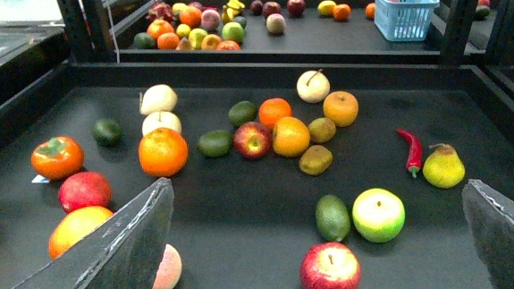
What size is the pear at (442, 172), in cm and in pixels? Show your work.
Real size ≈ 8.5 cm
Edges: (438, 188), (451, 146)
Size in pixels = √((451 - 438)² + (188 - 146)²) = 44 px
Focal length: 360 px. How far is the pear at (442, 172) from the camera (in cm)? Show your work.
Depth = focal length × real size / size in pixels = 360 × 8.5 / 44 = 69.5 cm
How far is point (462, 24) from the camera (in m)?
1.011
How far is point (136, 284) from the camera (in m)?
0.082
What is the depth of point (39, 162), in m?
0.682
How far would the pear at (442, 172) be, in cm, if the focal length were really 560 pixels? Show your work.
Depth = focal length × real size / size in pixels = 560 × 8.5 / 44 = 108.2 cm
